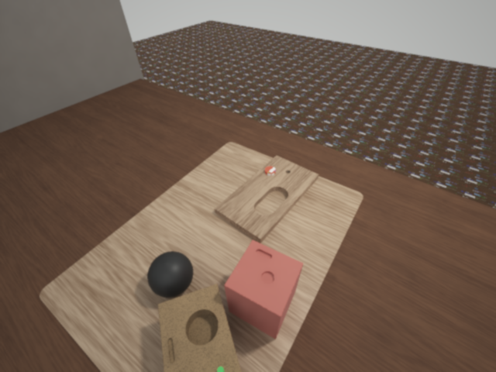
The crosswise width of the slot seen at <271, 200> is 3.7 cm.
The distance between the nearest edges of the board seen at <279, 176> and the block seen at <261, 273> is 4.5 cm.
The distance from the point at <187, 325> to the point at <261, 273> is 9.5 cm.
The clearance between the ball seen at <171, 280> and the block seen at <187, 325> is 1.5 cm.
